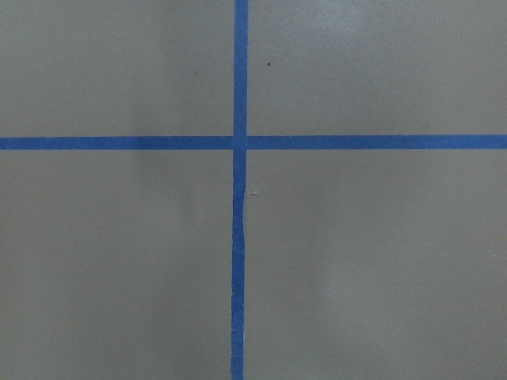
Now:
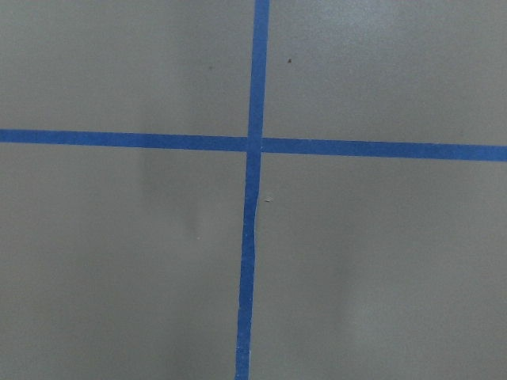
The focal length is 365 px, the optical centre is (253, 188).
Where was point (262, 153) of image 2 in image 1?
[247, 151]
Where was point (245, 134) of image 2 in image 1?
[231, 134]
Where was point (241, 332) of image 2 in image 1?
[235, 316]
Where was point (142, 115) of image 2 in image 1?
[135, 120]
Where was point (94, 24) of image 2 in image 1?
[85, 35]
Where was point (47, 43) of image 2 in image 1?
[41, 55]
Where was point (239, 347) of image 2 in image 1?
[234, 329]
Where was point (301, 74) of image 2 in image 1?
[280, 76]
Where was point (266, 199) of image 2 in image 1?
[253, 193]
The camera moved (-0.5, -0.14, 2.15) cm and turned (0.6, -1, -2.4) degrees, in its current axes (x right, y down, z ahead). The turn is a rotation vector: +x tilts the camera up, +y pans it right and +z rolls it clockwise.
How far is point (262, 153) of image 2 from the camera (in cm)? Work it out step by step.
Same point in image 1: (247, 151)
Lens distortion: small
Without the rotation = (247, 151) rotated by (-0.6, 1, 2.4) degrees = (255, 155)
Shift in x = 255 - 262 = -7 px, too small to triangulate
Depth by eye ~ 25.6 cm
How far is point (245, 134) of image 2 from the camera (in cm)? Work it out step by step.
Same point in image 1: (231, 134)
Lens distortion: small
Without the rotation = (231, 134) rotated by (-0.6, 1, 2.4) degrees = (240, 137)
Shift in x = 240 - 245 = -5 px, too small to triangulate
Depth by eye ~ 25.6 cm
